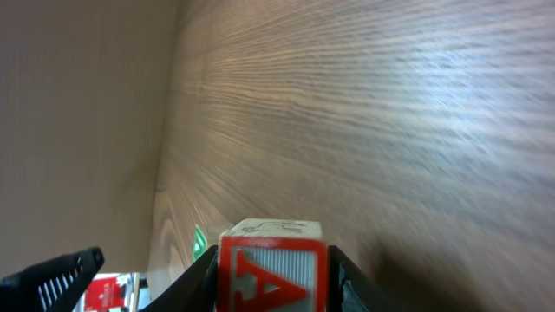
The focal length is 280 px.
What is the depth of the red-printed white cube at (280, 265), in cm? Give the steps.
Physical size ~ 3.0 cm
Edges: (218, 265), (326, 265)
Size in pixels = 326 - 218 = 108 px
Distance from the camera = focal length * physical size / size in pixels = 280 * 3.0 / 108 = 7.8 cm
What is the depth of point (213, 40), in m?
0.309
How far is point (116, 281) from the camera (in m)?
1.638
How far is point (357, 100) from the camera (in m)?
0.120
